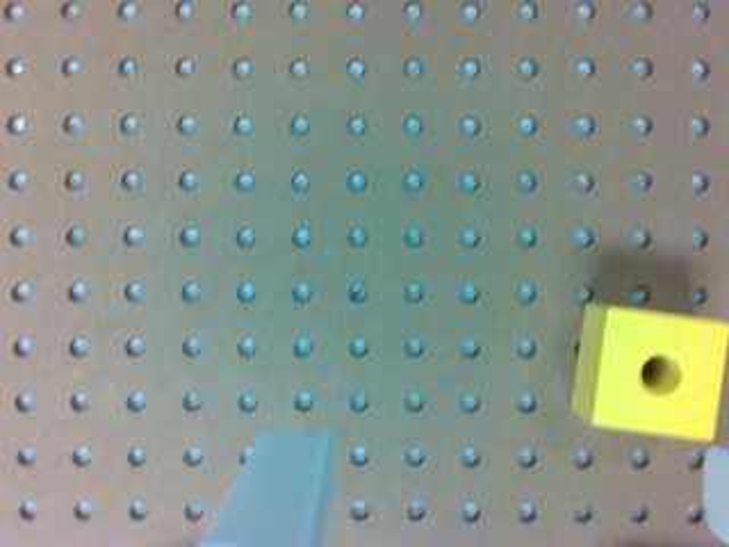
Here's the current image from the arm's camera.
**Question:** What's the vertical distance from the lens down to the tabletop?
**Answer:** 31.4cm

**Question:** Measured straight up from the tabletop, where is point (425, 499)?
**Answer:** 0.0cm

